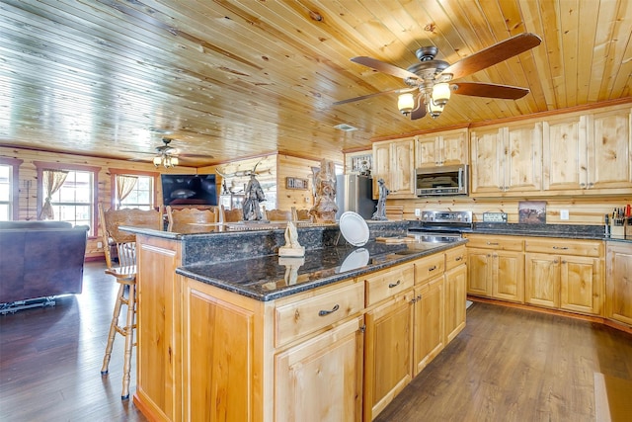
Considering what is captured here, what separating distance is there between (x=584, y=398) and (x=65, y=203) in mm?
8852

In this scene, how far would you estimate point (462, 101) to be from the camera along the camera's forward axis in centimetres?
347

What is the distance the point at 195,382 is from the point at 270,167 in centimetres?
561

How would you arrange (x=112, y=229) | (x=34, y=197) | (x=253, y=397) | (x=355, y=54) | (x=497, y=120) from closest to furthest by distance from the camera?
(x=253, y=397) → (x=355, y=54) → (x=112, y=229) → (x=497, y=120) → (x=34, y=197)

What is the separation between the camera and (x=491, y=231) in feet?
13.3

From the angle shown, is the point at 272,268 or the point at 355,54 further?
the point at 355,54

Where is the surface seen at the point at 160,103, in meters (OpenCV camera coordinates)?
(-1.76, -1.22, 3.58)

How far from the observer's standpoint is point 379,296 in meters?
1.64

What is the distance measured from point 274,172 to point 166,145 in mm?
2077

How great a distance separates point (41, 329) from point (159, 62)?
108 inches

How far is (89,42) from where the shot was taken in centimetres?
229

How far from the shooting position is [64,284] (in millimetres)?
3861

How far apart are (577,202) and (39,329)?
6.03 meters

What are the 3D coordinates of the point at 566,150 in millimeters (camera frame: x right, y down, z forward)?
(2936, -707, 3699)

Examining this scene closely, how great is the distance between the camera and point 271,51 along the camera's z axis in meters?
2.44

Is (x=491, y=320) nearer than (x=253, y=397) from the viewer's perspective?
No

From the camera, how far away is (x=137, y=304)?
6.13 ft

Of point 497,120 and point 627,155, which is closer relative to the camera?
point 627,155

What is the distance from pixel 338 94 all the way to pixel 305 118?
963 millimetres

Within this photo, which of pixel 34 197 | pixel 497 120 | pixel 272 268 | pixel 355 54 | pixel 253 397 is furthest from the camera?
pixel 34 197

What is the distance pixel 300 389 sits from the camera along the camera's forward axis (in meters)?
1.20

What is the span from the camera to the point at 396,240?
2596 mm

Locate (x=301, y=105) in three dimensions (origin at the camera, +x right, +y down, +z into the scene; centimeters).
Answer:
(-17, -123, 369)
